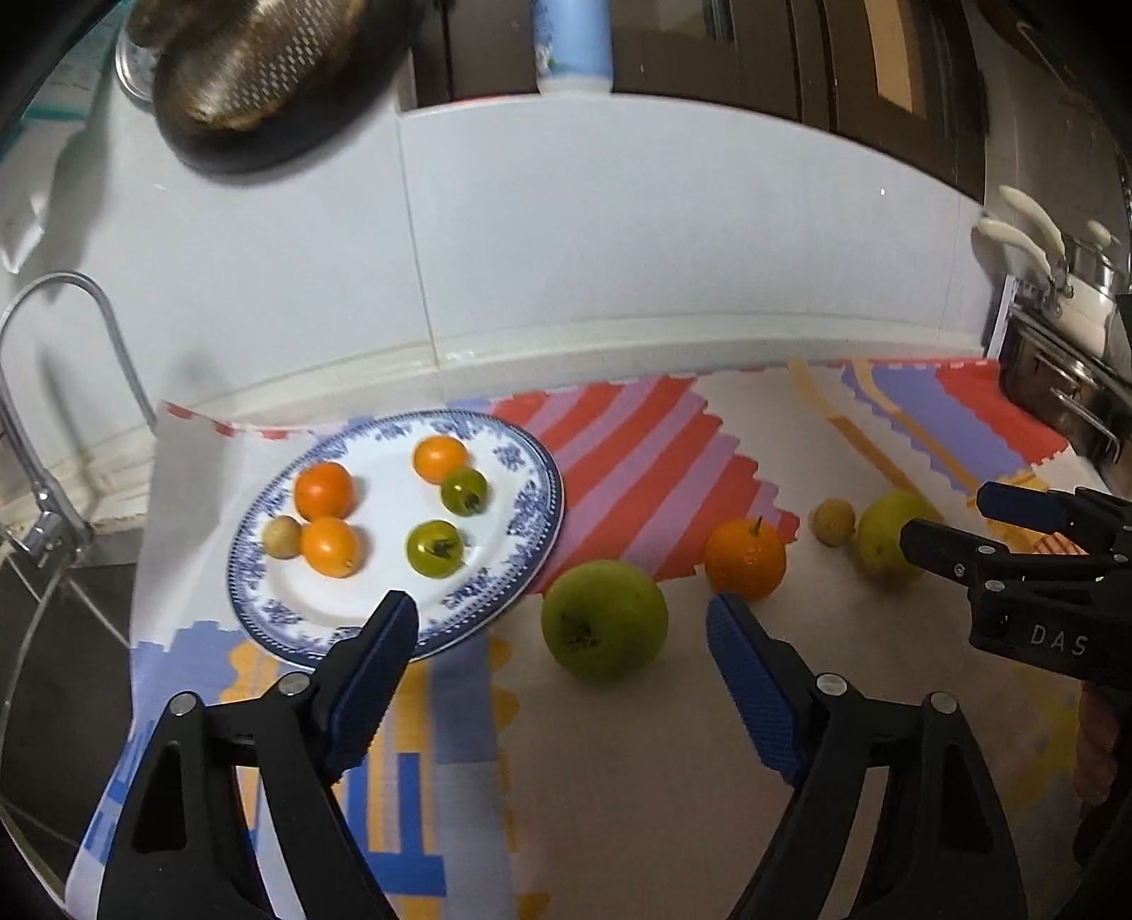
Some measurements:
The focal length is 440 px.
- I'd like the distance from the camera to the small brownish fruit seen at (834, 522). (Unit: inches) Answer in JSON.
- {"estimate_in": 8.0}
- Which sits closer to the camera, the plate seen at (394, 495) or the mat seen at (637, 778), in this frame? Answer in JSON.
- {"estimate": "mat"}
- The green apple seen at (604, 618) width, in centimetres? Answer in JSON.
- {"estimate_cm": 4.9}
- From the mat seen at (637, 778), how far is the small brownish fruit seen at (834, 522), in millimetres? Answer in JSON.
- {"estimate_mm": 165}
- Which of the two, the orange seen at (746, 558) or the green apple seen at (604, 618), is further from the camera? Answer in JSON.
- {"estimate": "orange"}
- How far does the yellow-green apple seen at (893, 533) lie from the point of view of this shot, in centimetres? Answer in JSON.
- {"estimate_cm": 16.8}
